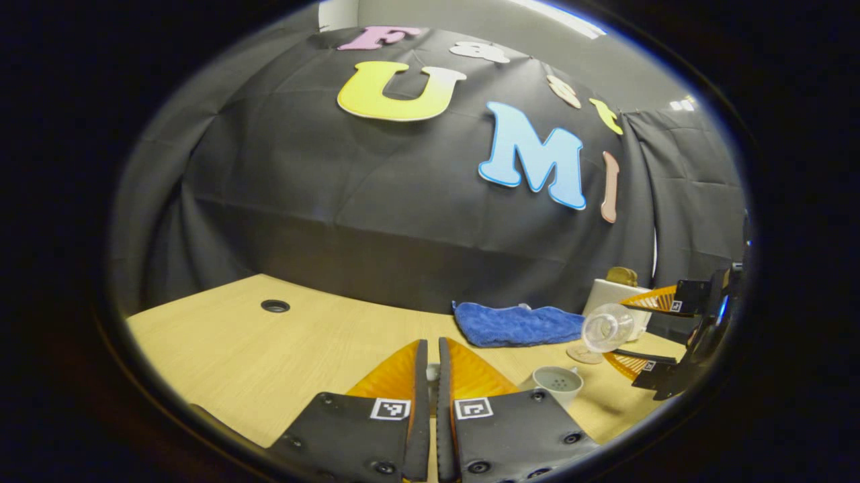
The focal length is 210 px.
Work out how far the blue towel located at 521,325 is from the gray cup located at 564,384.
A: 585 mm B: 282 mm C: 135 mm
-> B
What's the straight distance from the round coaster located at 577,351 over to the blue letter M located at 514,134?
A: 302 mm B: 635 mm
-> B
